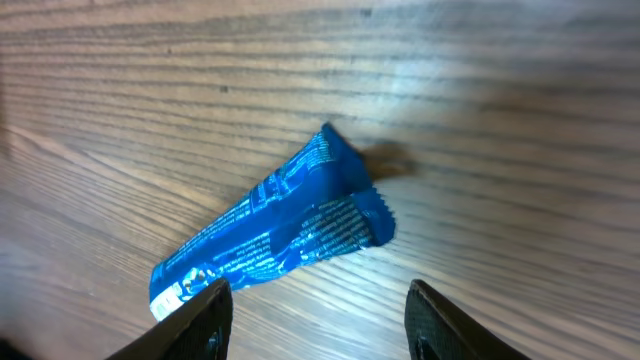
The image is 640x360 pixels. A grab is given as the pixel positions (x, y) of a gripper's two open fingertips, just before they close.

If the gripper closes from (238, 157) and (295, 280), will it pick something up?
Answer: Yes

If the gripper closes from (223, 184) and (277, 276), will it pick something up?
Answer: Yes

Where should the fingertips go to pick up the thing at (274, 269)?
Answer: [[219, 177], [288, 282]]

